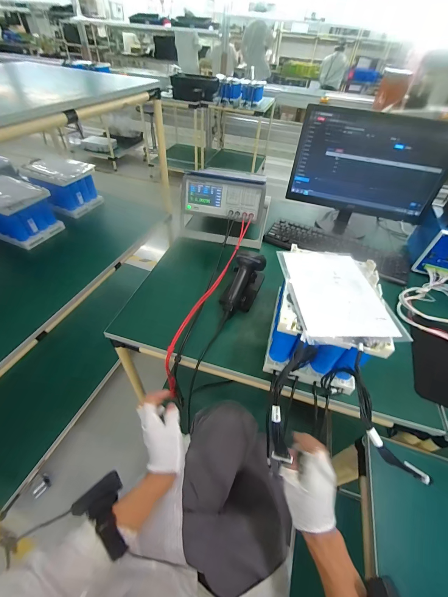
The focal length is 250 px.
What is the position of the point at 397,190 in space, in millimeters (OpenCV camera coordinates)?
(535, -334, 784)

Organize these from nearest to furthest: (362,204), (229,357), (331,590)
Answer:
(331,590)
(229,357)
(362,204)

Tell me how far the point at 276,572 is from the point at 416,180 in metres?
1.015

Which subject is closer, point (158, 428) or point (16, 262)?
point (158, 428)

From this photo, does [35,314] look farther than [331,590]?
Yes

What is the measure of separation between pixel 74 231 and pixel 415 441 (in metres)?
1.397

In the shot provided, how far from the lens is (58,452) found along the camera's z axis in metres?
1.005

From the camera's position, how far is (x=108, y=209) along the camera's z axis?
1.278 meters

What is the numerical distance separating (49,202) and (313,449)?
3.924ft

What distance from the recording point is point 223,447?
0.513 metres

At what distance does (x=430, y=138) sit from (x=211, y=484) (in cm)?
101.2

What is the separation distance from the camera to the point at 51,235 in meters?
1.034

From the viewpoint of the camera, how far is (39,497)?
36.07 inches

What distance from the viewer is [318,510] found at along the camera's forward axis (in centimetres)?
37.9

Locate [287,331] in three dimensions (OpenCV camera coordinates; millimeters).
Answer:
(104, 54, 416)

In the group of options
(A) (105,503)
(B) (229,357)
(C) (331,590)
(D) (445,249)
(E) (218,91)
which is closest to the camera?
(C) (331,590)

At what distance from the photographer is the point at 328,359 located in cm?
47.6

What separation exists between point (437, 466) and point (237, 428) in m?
0.477

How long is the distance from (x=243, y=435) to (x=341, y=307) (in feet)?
1.121

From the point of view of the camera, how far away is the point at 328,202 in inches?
34.05

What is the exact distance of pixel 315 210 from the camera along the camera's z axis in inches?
38.97

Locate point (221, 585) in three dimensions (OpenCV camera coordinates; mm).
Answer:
(-4, 471, 415)

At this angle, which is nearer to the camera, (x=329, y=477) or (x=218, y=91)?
(x=329, y=477)
